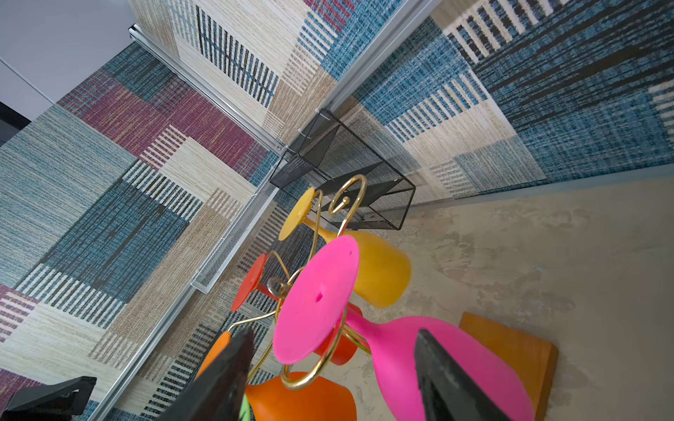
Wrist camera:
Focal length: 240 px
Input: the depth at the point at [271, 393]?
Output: 10.1 in.
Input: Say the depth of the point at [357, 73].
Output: 15.7 in.
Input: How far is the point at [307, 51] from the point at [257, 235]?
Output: 22.3 in.
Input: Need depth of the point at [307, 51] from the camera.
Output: 19.1 in.
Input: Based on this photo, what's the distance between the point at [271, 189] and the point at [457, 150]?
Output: 21.8 in.
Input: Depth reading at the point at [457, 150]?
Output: 20.1 in.
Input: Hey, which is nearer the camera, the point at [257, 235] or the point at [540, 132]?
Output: The point at [540, 132].
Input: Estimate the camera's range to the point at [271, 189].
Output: 31.2 in.
